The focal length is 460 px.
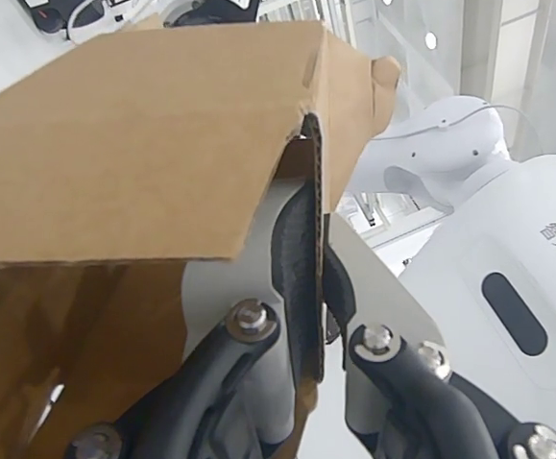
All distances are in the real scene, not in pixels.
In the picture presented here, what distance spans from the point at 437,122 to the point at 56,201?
474 mm

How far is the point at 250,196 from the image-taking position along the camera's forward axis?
80 millimetres

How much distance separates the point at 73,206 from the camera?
8.7 centimetres

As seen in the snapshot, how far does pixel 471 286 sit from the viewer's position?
1.158 feet

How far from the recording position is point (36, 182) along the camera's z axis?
9.4 centimetres

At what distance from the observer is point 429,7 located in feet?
18.125

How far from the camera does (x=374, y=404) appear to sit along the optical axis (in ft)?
0.283

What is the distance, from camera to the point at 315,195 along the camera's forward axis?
0.119m

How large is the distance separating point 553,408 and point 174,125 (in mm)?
307

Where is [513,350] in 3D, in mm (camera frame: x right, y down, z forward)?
(166, 87, 314)

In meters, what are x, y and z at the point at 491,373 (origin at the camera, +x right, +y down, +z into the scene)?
(0.154, 0.104, 0.322)

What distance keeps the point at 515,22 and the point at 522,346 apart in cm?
575.1

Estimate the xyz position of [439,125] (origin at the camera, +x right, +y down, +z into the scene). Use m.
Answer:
(0.177, -0.115, 0.490)

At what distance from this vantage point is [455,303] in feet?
1.175

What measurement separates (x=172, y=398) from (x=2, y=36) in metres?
2.439

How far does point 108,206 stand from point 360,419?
2.51 inches

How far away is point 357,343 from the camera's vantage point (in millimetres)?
89
